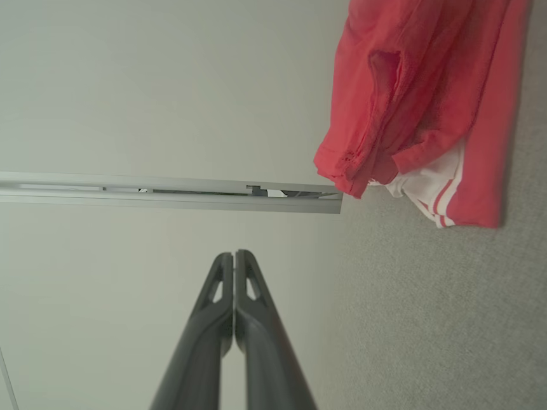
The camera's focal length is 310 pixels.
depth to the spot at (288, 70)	73.2 centimetres.
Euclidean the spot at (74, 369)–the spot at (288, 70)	98.5 centimetres.
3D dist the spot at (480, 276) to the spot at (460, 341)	4.3 centimetres.
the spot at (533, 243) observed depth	18.0 centimetres.
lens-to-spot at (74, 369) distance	79.9 centimetres.
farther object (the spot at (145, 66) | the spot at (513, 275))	The spot at (145, 66).
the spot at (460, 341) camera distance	20.3 centimetres.
